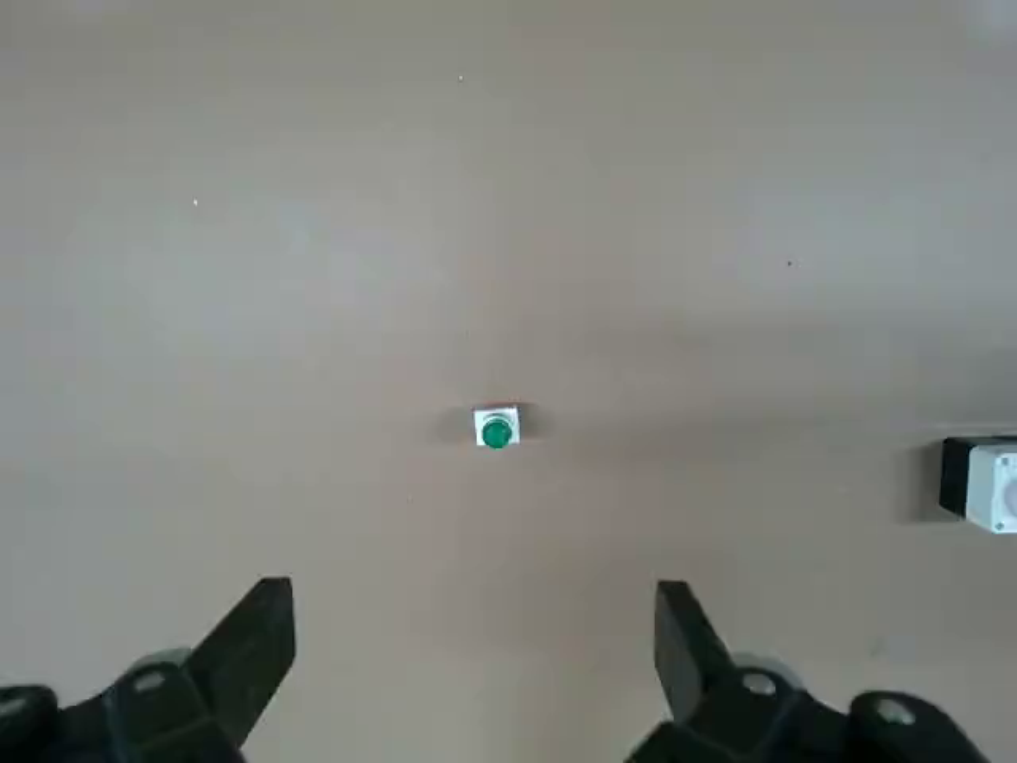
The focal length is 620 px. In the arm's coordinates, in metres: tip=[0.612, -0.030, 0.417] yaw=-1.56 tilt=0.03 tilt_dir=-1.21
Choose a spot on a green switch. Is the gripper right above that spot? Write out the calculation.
Green switch: at (494, 429)
Where the gripper would land: (497, 392)
Error right in the picture: about -0.002 m
Error up in the picture: about -0.022 m
Picture right, in the arm's axes = (cos(yaw), sin(yaw)) = (cos(-1.56), sin(-1.56)) = (0.011, -1.000)
Picture up, in the arm's axes = (-sin(yaw), cos(yaw)) = (1.000, 0.011)
Move = error right * picture right + error up * picture up = -0.002 * (0.011, -1.000) + (-0.022) * (1.000, 0.011) = (-0.022, 0.002) m
New position = tip + move = (0.612, -0.030) + (-0.022, 0.002) = (0.590, -0.028) m
Length of the move = sqrt((-0.022)^2 + 0.002^2) = 0.022 m
Lined up (within 0.02 m)? 0.022 >= 0.02, so no
